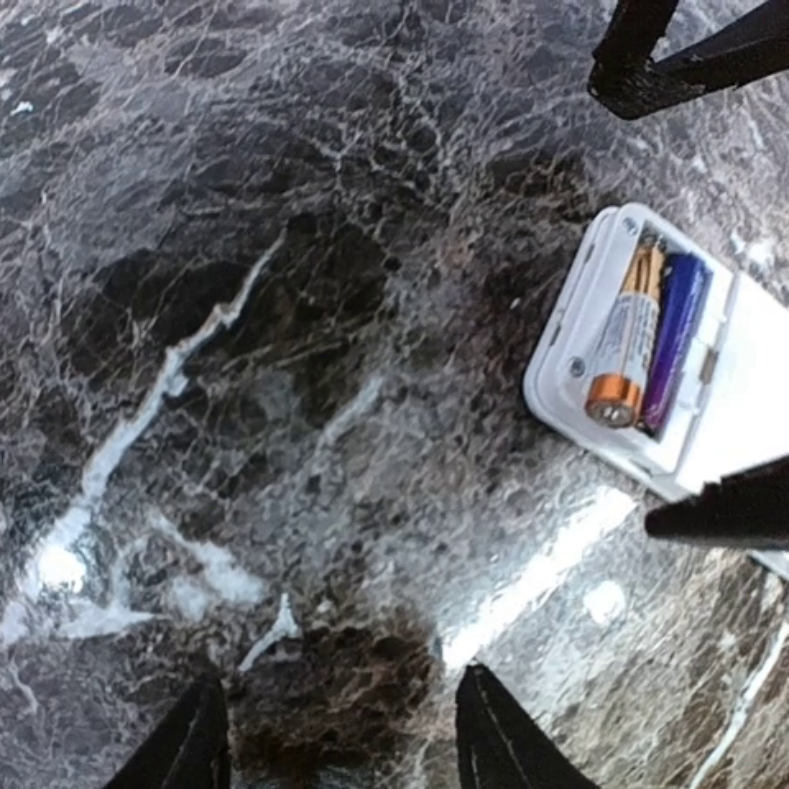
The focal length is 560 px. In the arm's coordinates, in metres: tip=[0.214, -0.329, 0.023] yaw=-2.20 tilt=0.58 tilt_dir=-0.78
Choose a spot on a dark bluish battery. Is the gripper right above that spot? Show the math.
Dark bluish battery: pixel (686, 275)
Spot straight below the gripper: (339, 674)
Offset right in the image ≈ 0.077 m
Offset up in the image ≈ 0.081 m
Image right, in the arm's axes = (cos(yaw), sin(yaw)) = (cos(-2.20), sin(-2.20)) = (-0.589, -0.808)
Image up, in the arm's axes = (-sin(yaw), cos(yaw)) = (0.808, -0.589)
Move = offset right × image right + offset up × image up = 0.077 × (-0.589, -0.808) + 0.081 × (0.808, -0.589) = (0.020, -0.110) m
Goal = tip + move = (0.214, -0.329) + (0.020, -0.110) = (0.234, -0.439) m
Length of the move = √(0.020² + (-0.110)²) = 0.112 m
Lined up (within 0.02 m)? 0.112 ≥ 0.02, so no
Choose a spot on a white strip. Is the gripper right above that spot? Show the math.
White strip: pixel (745, 702)
Spot straight below the gripper: (339, 674)
Offset right in the image ≈ 0.111 m
Offset up in the image ≈ -0.028 m
Image right, in the arm's axes = (cos(yaw), sin(yaw)) = (cos(-2.20), sin(-2.20)) = (-0.589, -0.808)
Image up, in the arm's axes = (-sin(yaw), cos(yaw)) = (0.808, -0.589)
Move = offset right × image right + offset up × image up = 0.111 × (-0.589, -0.808) + (-0.028) × (0.808, -0.589) = (-0.088, -0.073) m
Goal = tip + move = (0.214, -0.329) + (-0.088, -0.073) = (0.126, -0.402) m
Length of the move = √((-0.088)² + (-0.073)²) = 0.114 m
Lined up (within 0.02 m)? 0.114 ≥ 0.02, so no
